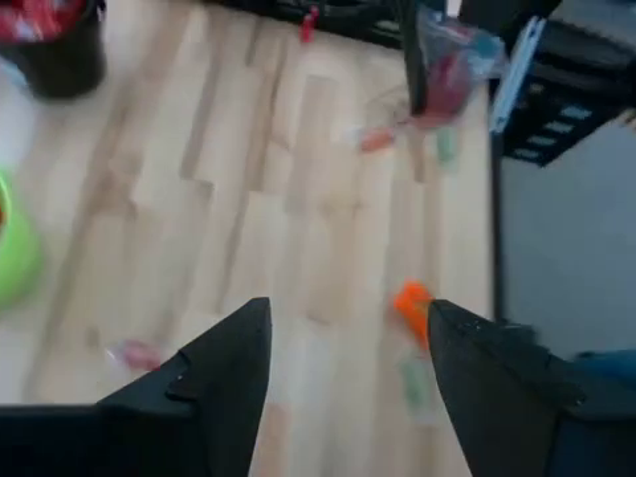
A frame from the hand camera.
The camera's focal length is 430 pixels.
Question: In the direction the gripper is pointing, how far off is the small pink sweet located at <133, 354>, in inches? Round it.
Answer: about 11 inches

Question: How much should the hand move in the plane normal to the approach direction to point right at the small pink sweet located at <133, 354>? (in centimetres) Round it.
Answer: 20 centimetres to the left, 20 centimetres down

